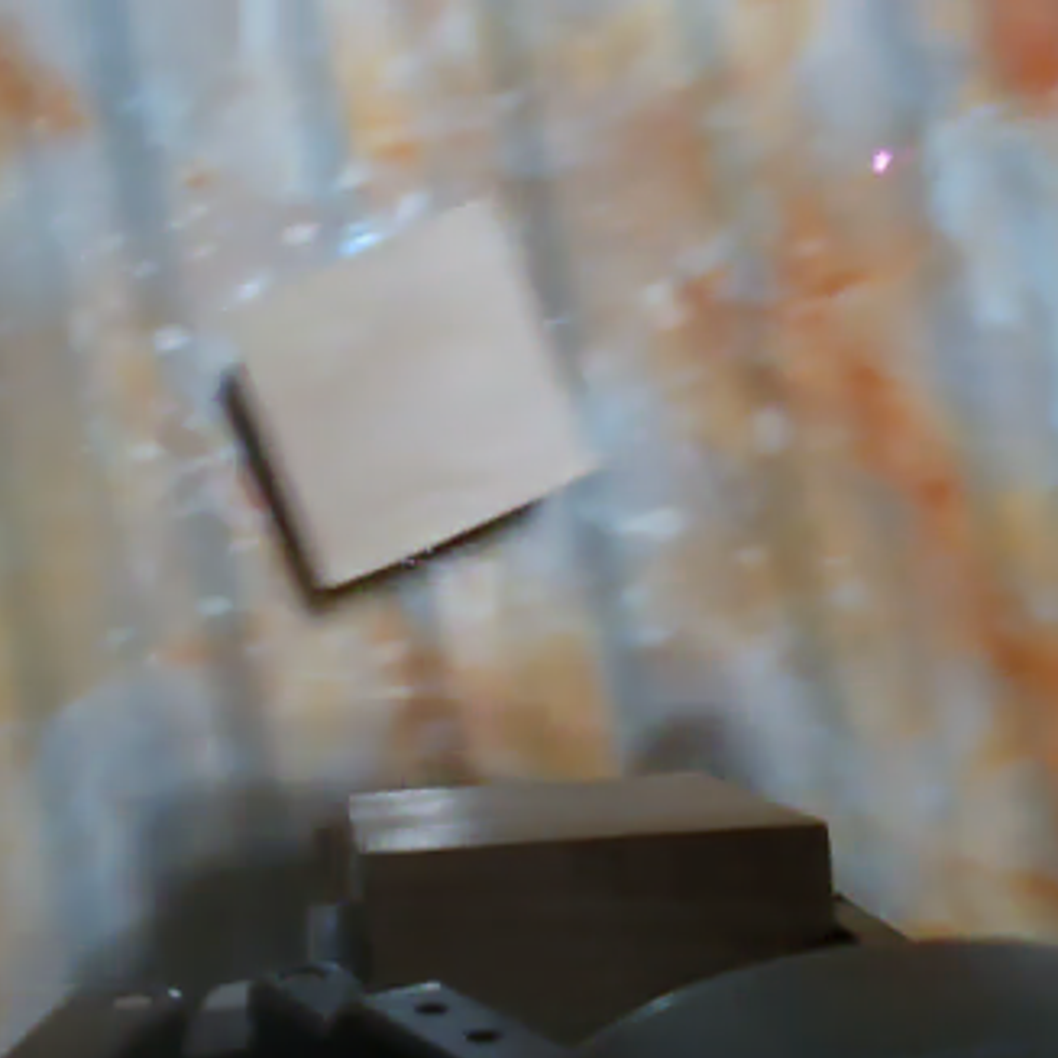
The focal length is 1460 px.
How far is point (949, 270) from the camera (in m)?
0.35
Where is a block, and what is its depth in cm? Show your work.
Position in the image: (409, 402)
Edge pixels: (266, 452), (544, 337)
Size in the image = sqrt((544 - 266)^2 + (452 - 337)^2) = 301 px
Real size: about 5.8 cm
Depth = focal length * real size / size in the image = 1460 * 5.8 / 301 = 28.1 cm
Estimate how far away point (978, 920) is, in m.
0.35
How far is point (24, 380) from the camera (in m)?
0.34
